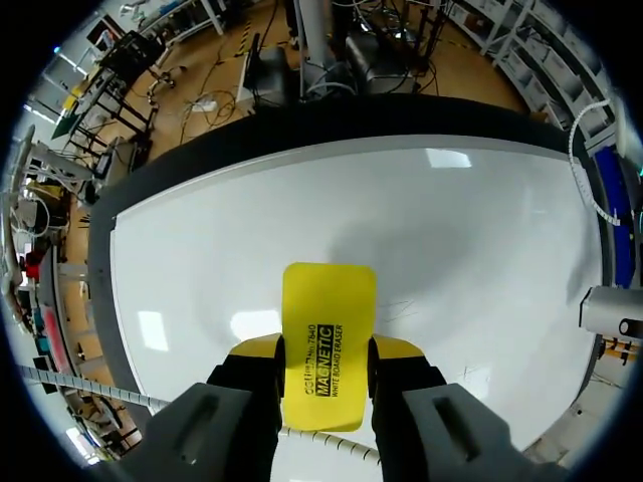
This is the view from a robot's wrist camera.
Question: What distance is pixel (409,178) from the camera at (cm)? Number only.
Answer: 17.4

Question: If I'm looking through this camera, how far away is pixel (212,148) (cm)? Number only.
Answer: 19.6

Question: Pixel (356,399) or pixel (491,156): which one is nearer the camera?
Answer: pixel (356,399)

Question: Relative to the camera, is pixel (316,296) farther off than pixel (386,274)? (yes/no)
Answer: No.

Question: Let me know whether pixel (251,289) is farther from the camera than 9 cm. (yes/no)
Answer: Yes.

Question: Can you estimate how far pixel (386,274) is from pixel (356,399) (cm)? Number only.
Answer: 10.3

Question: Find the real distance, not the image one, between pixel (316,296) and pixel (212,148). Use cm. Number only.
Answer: 20.7

